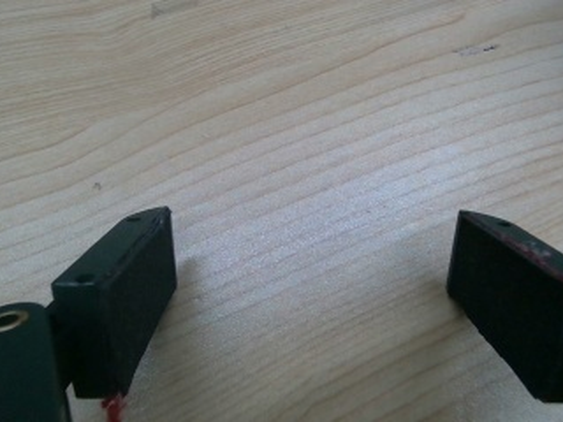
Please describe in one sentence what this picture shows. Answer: The picture shows two dark gripper fingers, spread apart, above a pale wooden surface with visible grain and a few small marks.
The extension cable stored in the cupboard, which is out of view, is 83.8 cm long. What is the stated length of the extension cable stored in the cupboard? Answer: 83.8 cm
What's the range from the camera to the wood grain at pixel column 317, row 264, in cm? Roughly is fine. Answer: approx. 11 cm
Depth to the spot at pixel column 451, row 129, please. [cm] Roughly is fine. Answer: approx. 13 cm
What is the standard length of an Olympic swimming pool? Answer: 50 metres
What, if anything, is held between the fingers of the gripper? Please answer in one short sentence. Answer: Nothing is held between the fingers of the gripper.
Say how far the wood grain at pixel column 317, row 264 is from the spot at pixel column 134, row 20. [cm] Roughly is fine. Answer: approx. 13 cm
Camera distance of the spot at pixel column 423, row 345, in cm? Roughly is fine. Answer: approx. 10 cm
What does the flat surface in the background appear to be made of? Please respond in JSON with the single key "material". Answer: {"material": "wood"}
